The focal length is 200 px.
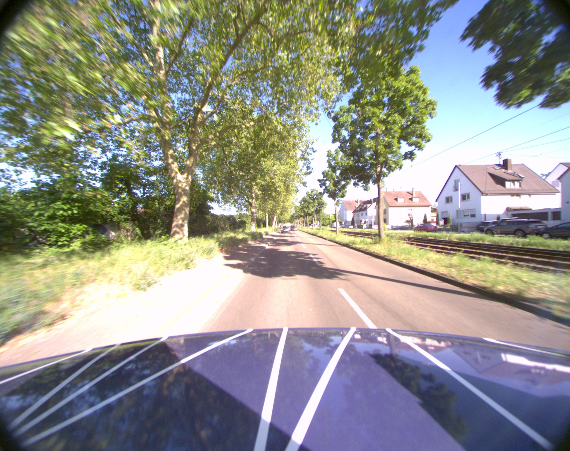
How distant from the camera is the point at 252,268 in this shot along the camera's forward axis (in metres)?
8.12

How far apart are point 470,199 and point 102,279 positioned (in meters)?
45.7

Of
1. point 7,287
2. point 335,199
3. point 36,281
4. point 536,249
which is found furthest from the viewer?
point 335,199

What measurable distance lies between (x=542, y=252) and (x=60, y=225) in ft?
78.0

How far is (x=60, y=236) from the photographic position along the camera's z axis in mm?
9217

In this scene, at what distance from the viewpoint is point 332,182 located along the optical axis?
67.5 feet

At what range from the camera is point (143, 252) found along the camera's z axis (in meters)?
6.77

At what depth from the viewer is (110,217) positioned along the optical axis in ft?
40.5

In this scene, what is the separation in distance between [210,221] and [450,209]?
1670 inches

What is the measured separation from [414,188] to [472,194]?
102ft

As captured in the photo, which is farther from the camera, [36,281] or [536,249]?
[536,249]

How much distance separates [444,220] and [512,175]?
1206 cm

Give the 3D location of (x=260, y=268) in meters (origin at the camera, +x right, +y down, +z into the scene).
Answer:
(-1.02, 1.63, 8.06)

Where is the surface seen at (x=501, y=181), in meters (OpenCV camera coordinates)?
(34.62, -7.39, 32.12)

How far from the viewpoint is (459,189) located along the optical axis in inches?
1410

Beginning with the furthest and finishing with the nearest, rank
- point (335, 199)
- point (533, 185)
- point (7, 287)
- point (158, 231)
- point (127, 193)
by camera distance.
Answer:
point (533, 185)
point (335, 199)
point (158, 231)
point (127, 193)
point (7, 287)

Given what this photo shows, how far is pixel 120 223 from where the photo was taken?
13.5m

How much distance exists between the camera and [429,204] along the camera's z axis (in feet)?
194

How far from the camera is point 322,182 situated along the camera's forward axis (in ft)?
76.3

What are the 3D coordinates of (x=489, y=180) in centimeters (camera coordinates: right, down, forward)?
(3346, -777, 3298)

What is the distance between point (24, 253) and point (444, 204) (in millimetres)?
52021

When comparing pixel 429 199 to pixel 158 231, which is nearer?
pixel 158 231

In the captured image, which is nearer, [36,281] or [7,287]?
[7,287]
